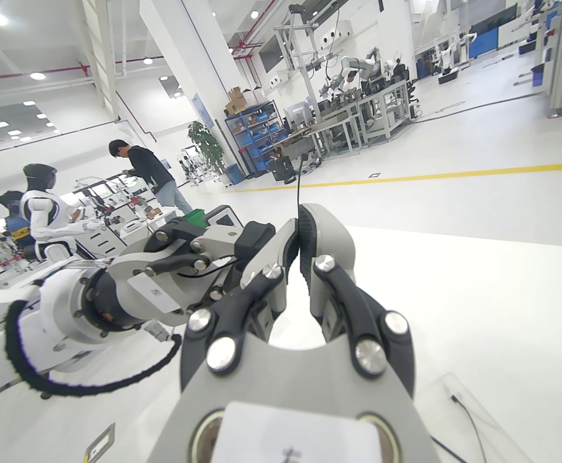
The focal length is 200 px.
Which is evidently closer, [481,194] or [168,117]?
[481,194]

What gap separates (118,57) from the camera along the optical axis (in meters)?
4.765

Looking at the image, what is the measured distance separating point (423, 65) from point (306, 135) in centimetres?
426.0

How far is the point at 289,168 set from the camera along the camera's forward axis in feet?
12.398

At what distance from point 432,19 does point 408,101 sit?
285.1 cm

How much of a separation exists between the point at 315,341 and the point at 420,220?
1.490m

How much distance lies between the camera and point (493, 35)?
14.906 feet

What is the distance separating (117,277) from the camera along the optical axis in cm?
14.1

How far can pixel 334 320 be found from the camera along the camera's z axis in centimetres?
7.8

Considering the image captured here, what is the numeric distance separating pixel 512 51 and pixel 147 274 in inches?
296.10

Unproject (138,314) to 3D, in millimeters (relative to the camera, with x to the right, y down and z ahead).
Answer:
(-121, 75, 149)

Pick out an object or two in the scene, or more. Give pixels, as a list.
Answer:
- zip tie (304, 157)

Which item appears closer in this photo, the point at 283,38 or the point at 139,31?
the point at 283,38

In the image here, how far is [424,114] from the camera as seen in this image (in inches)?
153.18

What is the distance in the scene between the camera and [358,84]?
353.9 cm

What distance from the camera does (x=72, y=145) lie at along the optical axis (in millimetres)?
4827

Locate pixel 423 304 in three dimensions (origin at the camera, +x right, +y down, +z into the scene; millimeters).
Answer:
(187, 131, 291)

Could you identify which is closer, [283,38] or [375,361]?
[375,361]
